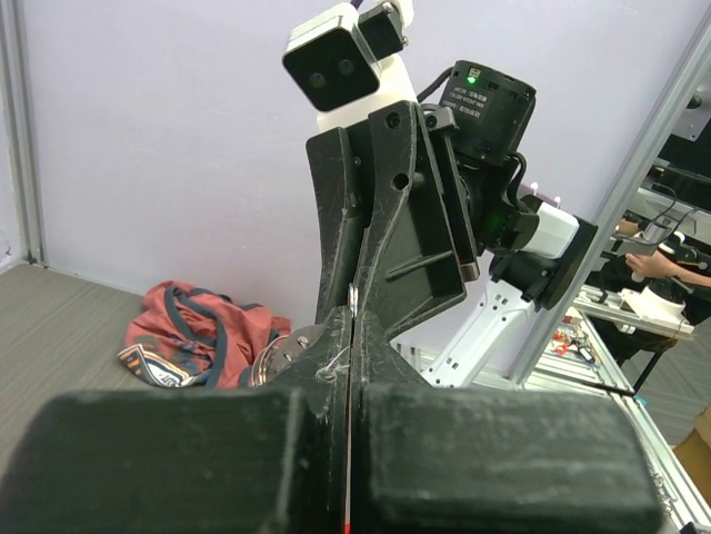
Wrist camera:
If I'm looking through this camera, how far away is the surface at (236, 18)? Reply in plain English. The surface at (236, 18) lies at roughly 0.658 m from the camera.
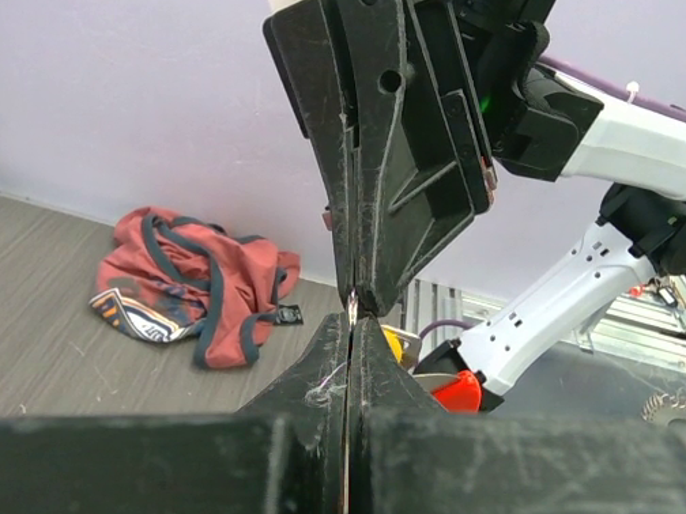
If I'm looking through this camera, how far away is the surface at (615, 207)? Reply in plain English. The surface at (615, 207) lies at roughly 0.488 m from the camera.
